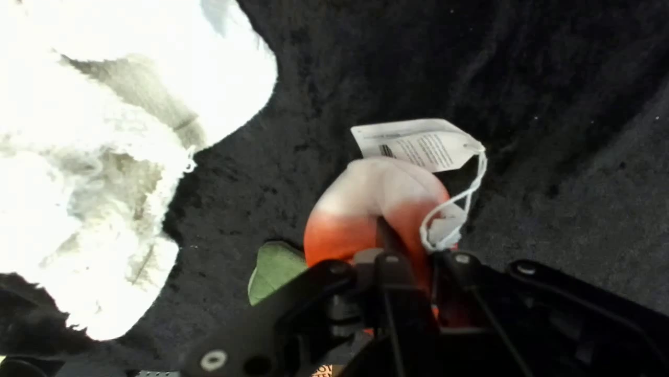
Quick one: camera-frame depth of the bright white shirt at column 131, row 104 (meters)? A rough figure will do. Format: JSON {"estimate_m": 0.16}
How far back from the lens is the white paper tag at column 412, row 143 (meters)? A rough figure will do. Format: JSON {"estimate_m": 0.18}
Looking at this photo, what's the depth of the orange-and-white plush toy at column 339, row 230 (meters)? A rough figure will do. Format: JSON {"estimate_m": 0.16}
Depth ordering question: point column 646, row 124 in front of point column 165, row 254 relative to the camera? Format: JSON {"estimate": true}
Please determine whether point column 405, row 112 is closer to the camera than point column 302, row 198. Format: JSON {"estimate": true}
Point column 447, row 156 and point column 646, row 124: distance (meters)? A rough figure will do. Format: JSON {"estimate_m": 0.09}
